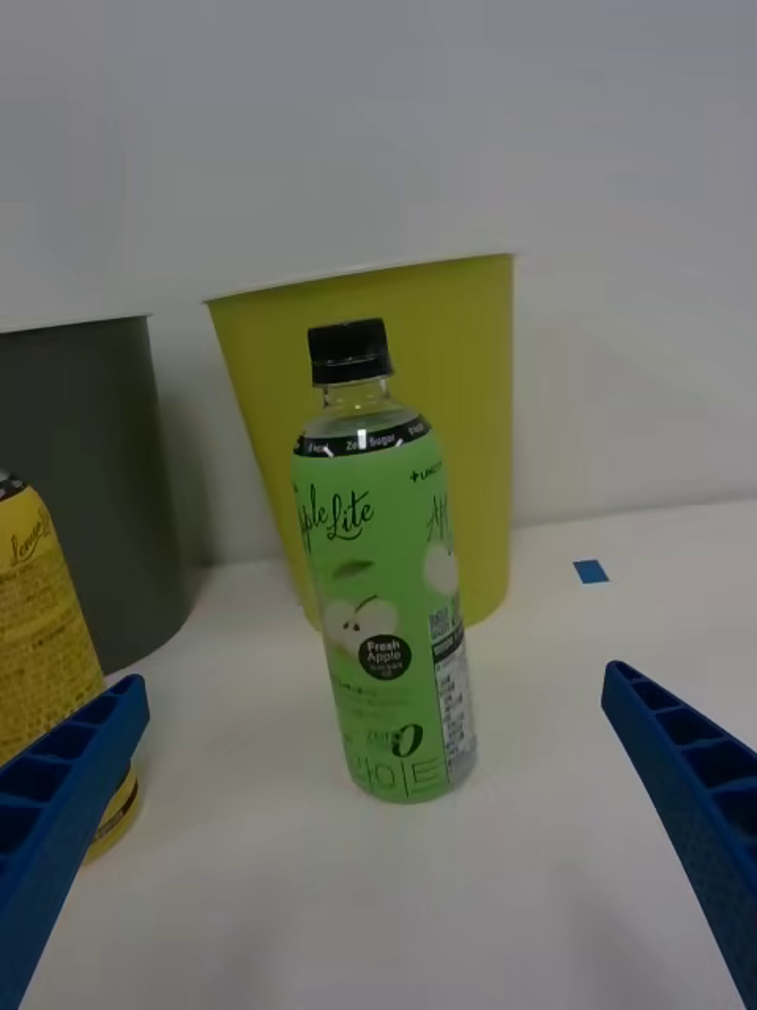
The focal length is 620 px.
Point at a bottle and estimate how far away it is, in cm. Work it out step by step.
Pixel: (374, 516)
Endpoints: (311, 572), (453, 550)
Size in pixels = √((453 - 311)² + (572 - 550)²) = 144 px
True size ≈ 5.8 cm
Distance = focal length × true size / size in pixels = 620 × 5.8 / 144 = 25.0 cm
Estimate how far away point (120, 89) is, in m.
0.454
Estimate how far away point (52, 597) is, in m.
0.247
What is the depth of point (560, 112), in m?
0.454
